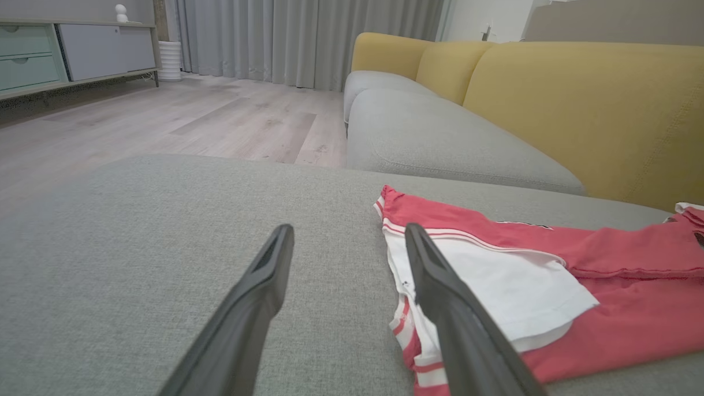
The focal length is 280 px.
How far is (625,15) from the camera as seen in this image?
95.6cm

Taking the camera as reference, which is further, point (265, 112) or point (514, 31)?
point (265, 112)

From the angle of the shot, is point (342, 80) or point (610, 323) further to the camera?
point (342, 80)

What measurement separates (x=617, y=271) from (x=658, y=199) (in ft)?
1.902

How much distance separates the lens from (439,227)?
276 mm

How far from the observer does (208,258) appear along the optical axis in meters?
0.230

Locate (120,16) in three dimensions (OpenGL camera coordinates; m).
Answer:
(-1.791, 1.411, -2.120)

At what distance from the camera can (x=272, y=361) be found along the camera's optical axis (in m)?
0.164

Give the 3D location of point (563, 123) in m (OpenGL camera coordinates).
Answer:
(0.629, 0.221, -0.842)

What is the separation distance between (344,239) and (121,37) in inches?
101.72

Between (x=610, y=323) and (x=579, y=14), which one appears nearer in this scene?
(x=610, y=323)

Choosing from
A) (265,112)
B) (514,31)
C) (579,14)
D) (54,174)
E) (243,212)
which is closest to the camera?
(243,212)

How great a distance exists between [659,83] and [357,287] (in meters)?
0.832

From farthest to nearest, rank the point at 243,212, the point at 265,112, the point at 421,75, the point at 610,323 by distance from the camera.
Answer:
the point at 421,75, the point at 265,112, the point at 243,212, the point at 610,323

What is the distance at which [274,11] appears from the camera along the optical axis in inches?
119.17

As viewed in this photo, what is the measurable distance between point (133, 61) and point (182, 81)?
0.725 m

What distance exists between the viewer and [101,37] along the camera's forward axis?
1.748 meters

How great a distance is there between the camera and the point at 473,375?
0.060m

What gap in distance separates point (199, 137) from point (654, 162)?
1.731 m

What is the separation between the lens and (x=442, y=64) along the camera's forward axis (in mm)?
1911

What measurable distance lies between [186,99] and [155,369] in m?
2.504

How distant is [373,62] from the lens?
254.3 cm

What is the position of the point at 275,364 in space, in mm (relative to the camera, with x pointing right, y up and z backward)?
(-46, -100, -163)
